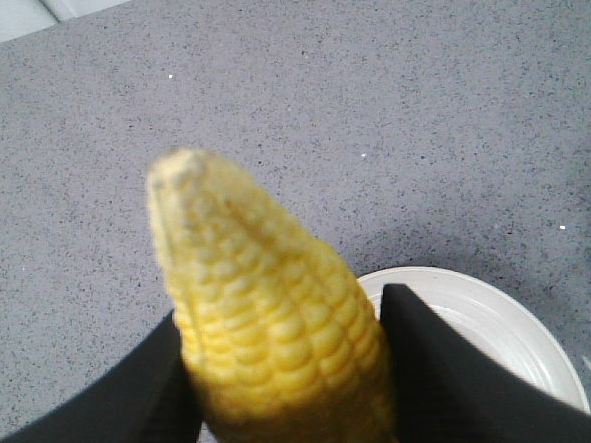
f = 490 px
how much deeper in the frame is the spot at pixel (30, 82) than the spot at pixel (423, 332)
0.427 metres
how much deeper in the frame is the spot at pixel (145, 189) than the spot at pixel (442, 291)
0.099 metres
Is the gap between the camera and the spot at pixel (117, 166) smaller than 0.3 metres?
no
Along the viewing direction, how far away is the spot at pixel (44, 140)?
0.498 metres
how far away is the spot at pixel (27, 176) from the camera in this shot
0.488 metres
